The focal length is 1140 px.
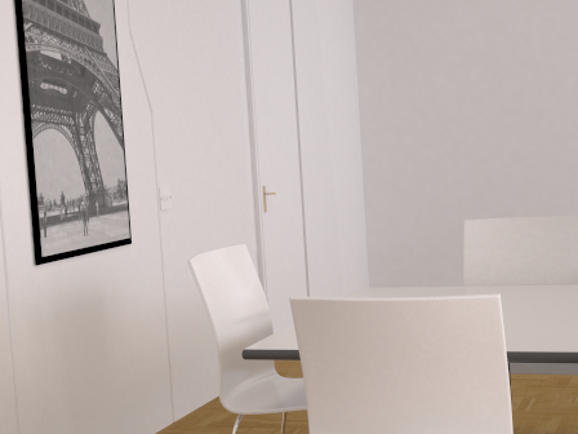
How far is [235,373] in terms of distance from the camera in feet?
12.2

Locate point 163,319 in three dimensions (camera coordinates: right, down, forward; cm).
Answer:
(-58, 48, 527)

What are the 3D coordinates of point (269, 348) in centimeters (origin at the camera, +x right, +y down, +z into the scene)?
(-6, 36, 311)

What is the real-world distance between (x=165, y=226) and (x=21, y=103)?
4.25 ft

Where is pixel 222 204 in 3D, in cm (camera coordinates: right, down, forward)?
(-35, -6, 600)

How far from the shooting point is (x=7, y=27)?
4.13m

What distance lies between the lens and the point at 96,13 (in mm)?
4737

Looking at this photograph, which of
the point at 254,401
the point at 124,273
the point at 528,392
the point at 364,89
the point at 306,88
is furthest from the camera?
the point at 364,89

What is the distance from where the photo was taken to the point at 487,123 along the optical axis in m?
8.83

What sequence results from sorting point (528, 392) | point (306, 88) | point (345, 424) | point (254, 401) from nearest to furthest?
point (345, 424) < point (254, 401) < point (528, 392) < point (306, 88)

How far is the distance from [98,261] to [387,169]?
4704 millimetres

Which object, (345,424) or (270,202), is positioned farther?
(270,202)

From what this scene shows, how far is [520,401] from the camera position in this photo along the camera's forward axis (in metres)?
5.40

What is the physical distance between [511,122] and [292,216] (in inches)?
87.7

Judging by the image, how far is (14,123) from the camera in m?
4.16

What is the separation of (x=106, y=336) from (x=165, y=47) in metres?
1.47

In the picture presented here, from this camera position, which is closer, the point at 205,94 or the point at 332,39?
the point at 205,94

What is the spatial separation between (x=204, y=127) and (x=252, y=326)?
2.15 metres

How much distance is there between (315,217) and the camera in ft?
26.2

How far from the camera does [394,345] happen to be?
100.0 inches

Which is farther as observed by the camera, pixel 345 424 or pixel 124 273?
pixel 124 273

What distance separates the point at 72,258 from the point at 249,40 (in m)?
2.69

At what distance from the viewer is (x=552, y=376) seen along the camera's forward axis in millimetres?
5898
